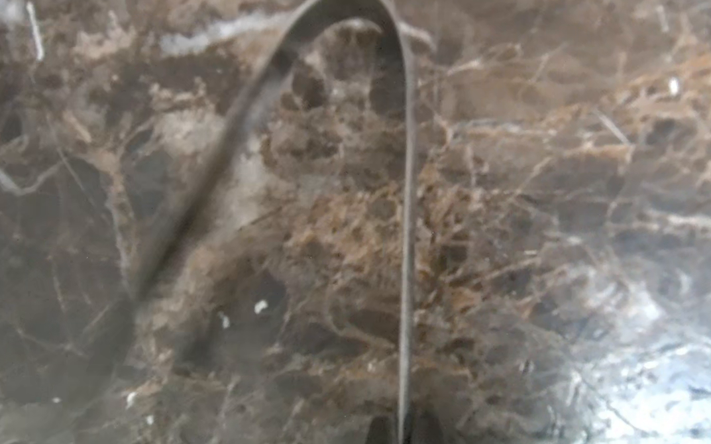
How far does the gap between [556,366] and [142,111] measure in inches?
4.13

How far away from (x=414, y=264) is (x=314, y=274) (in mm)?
22

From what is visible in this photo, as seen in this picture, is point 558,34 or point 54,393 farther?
point 54,393

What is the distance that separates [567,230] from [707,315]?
0.102 feet

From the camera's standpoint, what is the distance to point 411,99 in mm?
91

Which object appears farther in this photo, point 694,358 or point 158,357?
point 158,357

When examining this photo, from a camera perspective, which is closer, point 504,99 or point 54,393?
point 504,99

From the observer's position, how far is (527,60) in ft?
0.277

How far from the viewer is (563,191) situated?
8.6 centimetres

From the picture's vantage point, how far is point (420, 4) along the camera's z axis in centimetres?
8.8

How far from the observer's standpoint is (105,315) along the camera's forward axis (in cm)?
11.4

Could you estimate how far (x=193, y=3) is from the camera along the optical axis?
99 millimetres

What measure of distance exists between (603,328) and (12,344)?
138 millimetres

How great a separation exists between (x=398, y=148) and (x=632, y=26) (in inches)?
2.02

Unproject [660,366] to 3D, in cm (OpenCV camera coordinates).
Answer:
(6.1, 2.7, 8.5)

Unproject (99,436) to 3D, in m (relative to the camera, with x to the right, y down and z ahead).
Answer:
(-0.061, 0.048, 0.119)

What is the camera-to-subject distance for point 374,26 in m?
0.091

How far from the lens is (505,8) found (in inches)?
3.32

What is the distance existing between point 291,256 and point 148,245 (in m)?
0.035

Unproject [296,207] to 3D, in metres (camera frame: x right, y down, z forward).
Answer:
(-0.012, -0.003, 0.100)

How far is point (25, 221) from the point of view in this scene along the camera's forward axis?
0.380 feet
